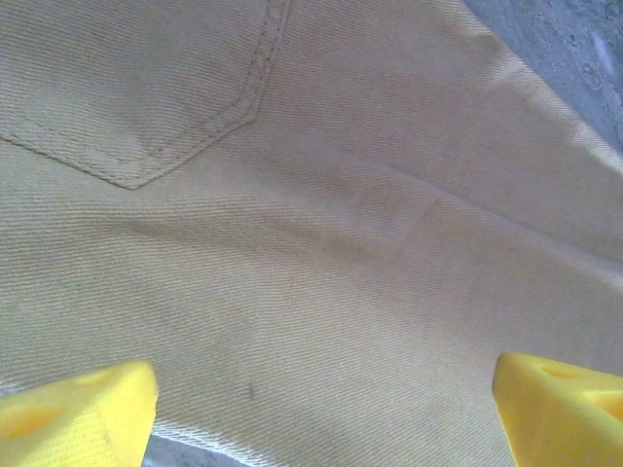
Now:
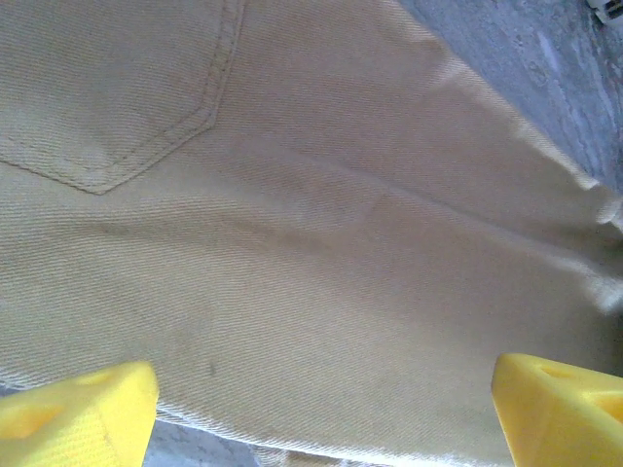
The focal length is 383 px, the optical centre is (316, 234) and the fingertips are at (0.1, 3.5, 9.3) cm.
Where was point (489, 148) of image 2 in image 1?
[545, 154]
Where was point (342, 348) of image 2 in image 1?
[387, 369]
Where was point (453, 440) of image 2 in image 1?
out of view
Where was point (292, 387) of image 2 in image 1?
[337, 413]
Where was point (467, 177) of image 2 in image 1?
[522, 185]
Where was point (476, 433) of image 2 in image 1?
out of view
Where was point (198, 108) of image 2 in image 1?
[238, 99]
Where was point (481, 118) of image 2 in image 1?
[537, 120]
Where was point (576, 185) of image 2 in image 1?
out of view
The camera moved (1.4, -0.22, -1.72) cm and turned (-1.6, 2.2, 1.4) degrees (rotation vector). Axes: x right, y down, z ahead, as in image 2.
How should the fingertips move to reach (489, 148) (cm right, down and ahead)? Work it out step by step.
In image 1: (545, 154)
Lens distortion: small
Corrected for the turn = (545, 154) rotated by (1.6, -2.2, -1.4) degrees = (525, 139)
Shift in x = 525 − 489 = 36 px
Pixels from centre = 525 − 316 = 209 px
Depth = (focal length × move right − pixels from centre × move ahead) / shift = (383 × 1.4 − 209 × (-1.72)) / 36 = (536.2 − (-359.48)) / 36 = 895.68 / 36 = 24.9 cm
Right of the camera = (x − centre x) × depth / focal length = (489 − 316) × 24.9 / 383 = 11.2 cm
Down from the camera = (y − centre y) × depth / focal length = (148 − 234) × 24.9 / 383 = -5.6 cm
Offset = (right, down, depth) − fingertips = (11.2, -5.6, 24.9) − (0.1, 3.5, 9.3) = (11.1, -9.1, 15.6) cm
Between the fingers? no
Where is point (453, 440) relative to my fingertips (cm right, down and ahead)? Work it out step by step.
In image 1: out of view, so can't triangulate
Depth by eye ≈ 19.5 cm
Right of the camera ≈ 7.1 cm
Down from the camera ≈ 10.6 cm
Offset = (right, down, depth) − fingertips = (7.1, 10.6, 19.5) − (0.1, 3.5, 9.3) = (7.0, 7.1, 10.2) cm
Between the fingers? no
